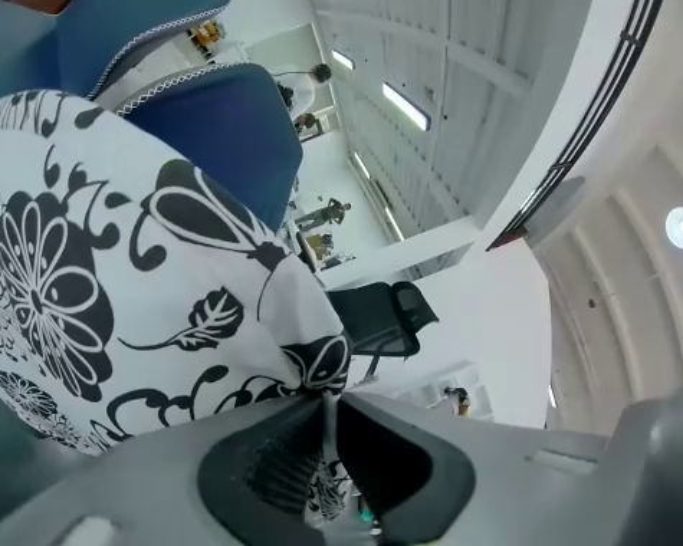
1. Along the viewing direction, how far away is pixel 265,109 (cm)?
Maybe 31.4 cm.
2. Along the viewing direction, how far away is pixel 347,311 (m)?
About 1.065 m from the camera.
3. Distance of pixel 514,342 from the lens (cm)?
244.1 cm or so.
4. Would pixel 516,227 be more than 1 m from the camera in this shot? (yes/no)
Yes
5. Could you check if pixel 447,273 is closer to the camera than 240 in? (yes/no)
Yes
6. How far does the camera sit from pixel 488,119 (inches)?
63.6 in from the camera.
